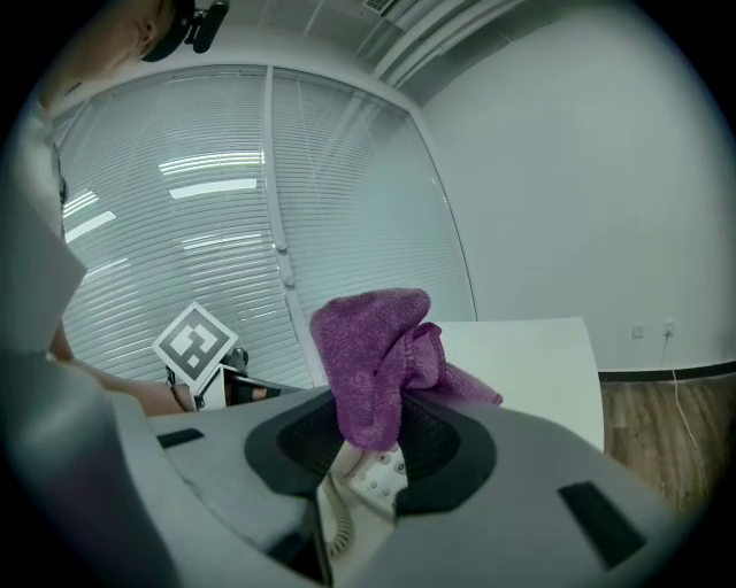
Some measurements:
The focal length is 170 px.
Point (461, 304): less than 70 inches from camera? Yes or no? yes
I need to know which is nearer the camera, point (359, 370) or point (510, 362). point (359, 370)
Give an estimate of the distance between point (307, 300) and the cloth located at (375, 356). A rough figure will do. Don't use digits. nineteen inches
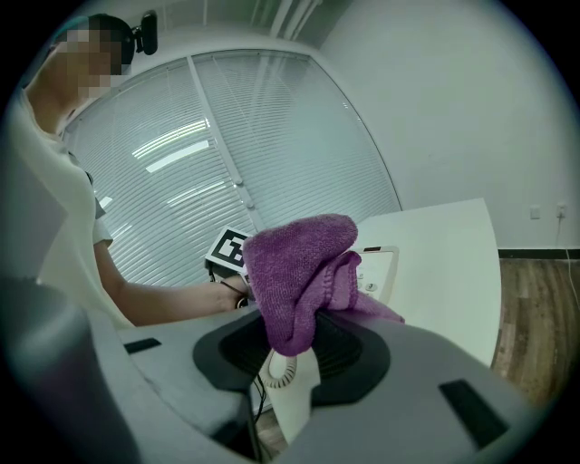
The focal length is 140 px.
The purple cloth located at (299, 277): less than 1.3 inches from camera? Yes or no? no
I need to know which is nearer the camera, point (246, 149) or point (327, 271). point (327, 271)
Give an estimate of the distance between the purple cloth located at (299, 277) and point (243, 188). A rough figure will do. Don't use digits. twenty-one inches
